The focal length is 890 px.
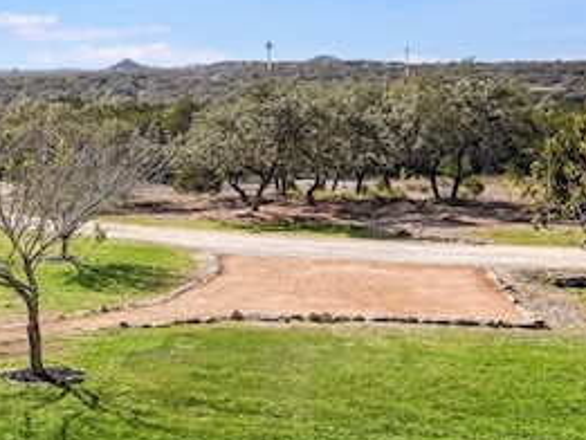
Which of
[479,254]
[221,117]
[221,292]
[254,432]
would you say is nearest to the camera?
[254,432]

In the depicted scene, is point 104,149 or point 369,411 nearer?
point 369,411

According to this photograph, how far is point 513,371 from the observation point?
16.2 m

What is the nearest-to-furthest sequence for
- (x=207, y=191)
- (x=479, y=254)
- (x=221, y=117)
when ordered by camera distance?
(x=479, y=254), (x=221, y=117), (x=207, y=191)

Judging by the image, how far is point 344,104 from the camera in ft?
143

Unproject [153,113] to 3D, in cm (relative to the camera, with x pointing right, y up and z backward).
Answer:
(-888, 679, -5583)

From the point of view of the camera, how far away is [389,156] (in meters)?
45.5

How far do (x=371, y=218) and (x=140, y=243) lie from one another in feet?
39.5

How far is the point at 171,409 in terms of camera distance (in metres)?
12.5

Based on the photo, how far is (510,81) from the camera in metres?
46.4

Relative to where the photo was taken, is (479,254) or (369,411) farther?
(479,254)

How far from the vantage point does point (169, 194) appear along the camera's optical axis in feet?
162

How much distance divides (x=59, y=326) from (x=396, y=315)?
801 centimetres

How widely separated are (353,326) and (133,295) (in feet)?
21.7

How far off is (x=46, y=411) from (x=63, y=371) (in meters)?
2.17

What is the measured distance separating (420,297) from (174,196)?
87.1 feet

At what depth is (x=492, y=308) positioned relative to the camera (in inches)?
920

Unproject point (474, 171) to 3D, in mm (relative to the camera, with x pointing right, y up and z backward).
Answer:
(9066, 2487, -46825)

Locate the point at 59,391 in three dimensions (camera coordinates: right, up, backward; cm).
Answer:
(-340, -251, -1273)

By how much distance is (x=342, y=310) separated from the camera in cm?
2226

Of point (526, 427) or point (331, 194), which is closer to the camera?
point (526, 427)

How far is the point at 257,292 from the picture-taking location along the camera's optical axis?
2443 centimetres

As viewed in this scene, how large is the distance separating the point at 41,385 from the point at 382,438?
197 inches
